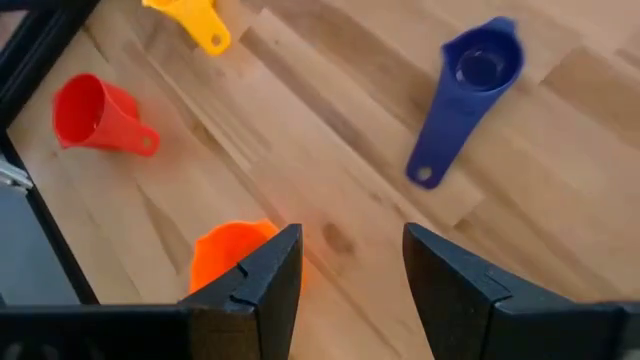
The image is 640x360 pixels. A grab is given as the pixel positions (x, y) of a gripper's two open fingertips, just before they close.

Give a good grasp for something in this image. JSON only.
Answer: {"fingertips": [[420, 99], [508, 119]]}

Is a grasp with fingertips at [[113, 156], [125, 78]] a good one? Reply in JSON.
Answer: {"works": true}

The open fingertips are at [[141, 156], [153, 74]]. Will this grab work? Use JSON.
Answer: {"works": false, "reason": "slips"}

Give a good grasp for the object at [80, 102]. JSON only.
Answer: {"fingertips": [[109, 157], [120, 79]]}

